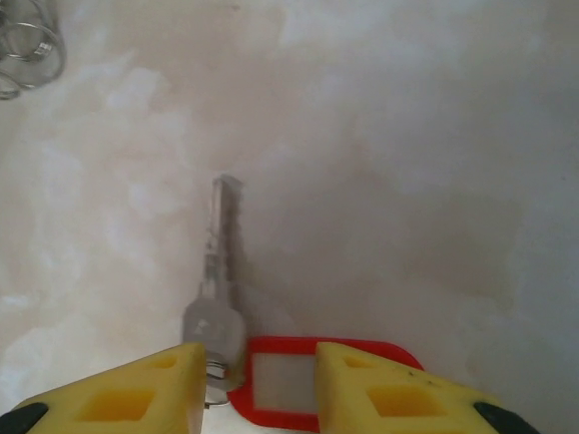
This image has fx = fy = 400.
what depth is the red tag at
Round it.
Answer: 10 cm
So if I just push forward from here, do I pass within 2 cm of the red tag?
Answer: Yep
